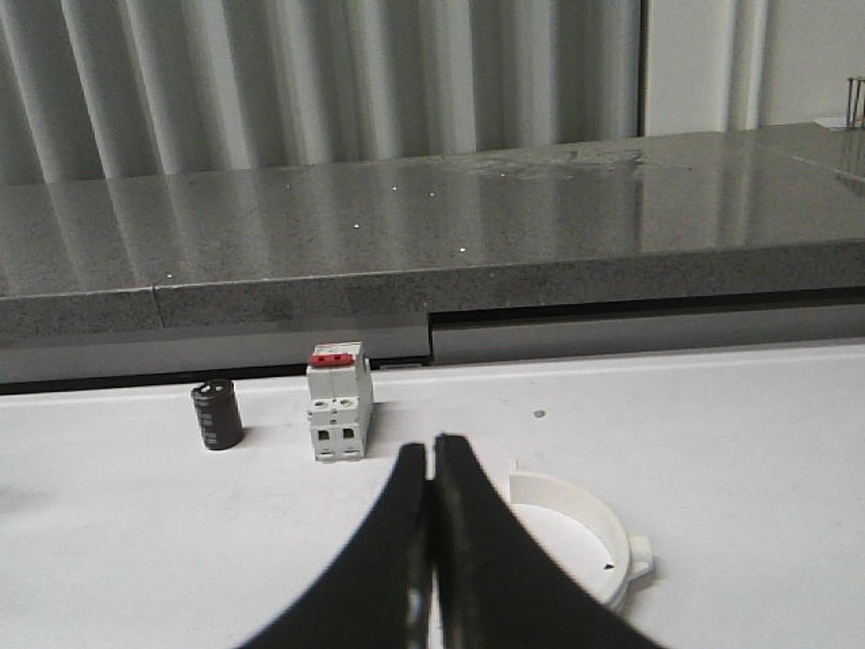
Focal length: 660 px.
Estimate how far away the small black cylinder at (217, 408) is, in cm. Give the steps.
Real size ≈ 5.3 cm
Edge pixels: (210, 380), (227, 448)
Size in the image = √((227 - 210)² + (448 - 380)²) = 70 px
Depth = focal length · real size / size in the image = 660 · 5.3 / 70 = 50.0 cm
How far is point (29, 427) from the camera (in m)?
0.566
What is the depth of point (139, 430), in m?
0.545
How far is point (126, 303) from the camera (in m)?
0.569
